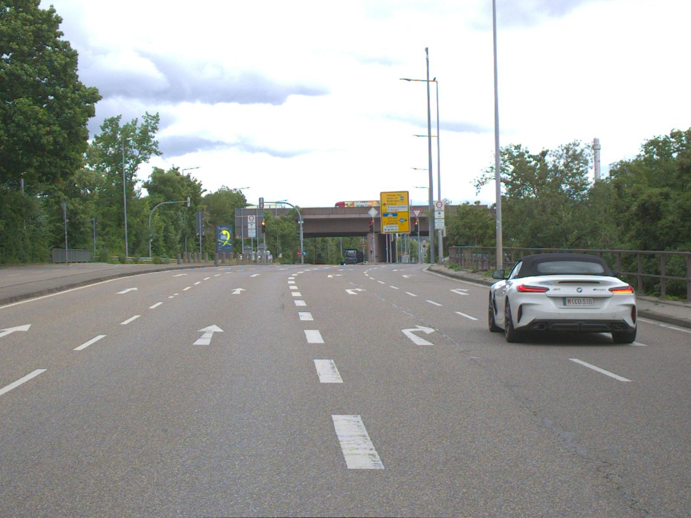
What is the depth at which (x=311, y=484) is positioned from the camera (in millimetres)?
9372

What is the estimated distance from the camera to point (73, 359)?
18964 millimetres

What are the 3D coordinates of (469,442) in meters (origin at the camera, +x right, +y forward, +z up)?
(0.95, 11.35, -1.40)

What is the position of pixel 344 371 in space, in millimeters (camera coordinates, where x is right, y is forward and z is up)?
(-15, 17432, -1312)

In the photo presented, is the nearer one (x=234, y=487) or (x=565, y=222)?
(x=234, y=487)

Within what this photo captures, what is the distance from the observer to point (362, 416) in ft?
42.5

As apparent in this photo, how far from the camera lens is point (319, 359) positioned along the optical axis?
758 inches

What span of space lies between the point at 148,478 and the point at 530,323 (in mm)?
11832

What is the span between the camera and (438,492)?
9.13 m

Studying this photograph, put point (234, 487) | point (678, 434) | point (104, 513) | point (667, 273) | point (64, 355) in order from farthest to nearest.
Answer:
point (667, 273) → point (64, 355) → point (678, 434) → point (234, 487) → point (104, 513)

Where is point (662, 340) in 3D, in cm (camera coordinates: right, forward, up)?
(492, 2303, -125)

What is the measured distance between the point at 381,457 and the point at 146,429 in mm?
2374

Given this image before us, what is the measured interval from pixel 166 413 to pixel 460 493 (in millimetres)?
4606

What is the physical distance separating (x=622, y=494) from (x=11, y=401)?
275 inches

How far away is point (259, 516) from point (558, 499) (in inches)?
73.4

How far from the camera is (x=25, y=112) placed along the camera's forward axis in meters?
77.4

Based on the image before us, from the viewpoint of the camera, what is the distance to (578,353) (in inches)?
807

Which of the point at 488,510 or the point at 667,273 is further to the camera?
the point at 667,273

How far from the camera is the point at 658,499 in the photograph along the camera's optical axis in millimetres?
8915

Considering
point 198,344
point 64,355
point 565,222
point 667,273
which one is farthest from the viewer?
point 565,222

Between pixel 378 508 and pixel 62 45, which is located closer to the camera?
pixel 378 508

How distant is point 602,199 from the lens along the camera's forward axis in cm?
5630

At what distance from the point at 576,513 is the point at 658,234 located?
2781 centimetres
